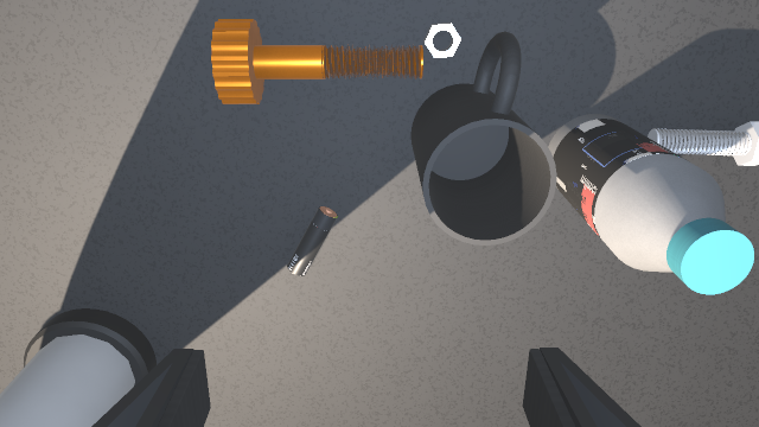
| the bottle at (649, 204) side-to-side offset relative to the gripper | 12.9 cm right. |
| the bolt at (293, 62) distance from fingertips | 24.9 cm. |
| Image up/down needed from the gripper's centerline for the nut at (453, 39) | Up. |
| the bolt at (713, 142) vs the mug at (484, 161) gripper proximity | The mug. |
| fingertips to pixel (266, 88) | 28.5 cm. |
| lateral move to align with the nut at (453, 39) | 5.1 cm right. |
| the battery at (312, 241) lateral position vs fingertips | 3.8 cm left. |
